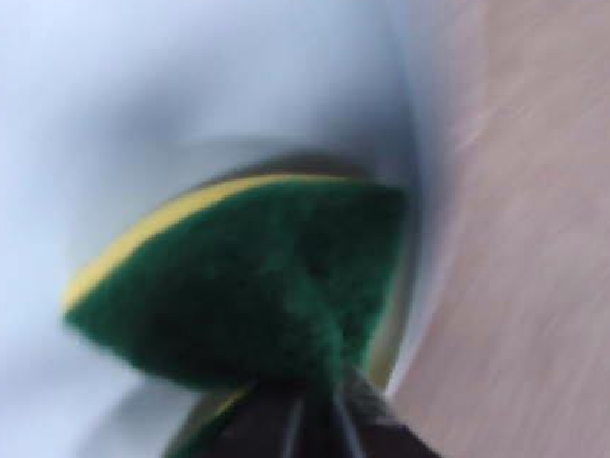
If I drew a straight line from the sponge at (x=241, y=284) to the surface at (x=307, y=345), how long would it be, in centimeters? 2.3 cm
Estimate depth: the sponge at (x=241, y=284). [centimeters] 13.8 cm
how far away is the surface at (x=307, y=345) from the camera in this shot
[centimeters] 12.2 cm
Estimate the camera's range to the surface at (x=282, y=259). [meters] 0.145 m
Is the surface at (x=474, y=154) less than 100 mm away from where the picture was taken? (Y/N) N
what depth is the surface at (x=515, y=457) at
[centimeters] 25.5 cm
